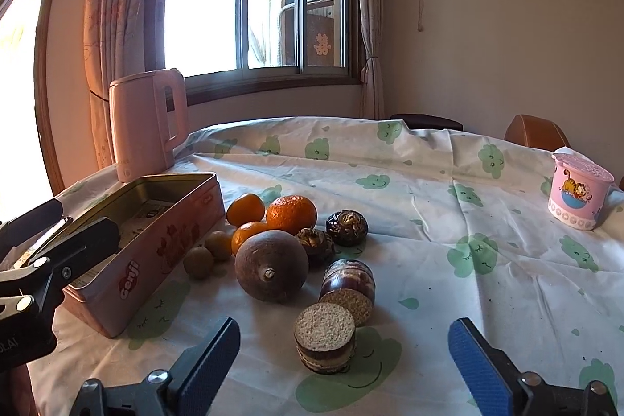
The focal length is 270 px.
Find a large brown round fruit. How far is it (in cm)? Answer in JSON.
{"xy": [271, 262], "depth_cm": 16.1}
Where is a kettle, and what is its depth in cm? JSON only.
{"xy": [142, 139], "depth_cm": 39.8}
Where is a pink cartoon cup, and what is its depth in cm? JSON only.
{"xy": [568, 187], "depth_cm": 26.4}
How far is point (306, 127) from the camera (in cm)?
45.7
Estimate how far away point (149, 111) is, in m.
0.381
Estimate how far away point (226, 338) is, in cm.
9.3
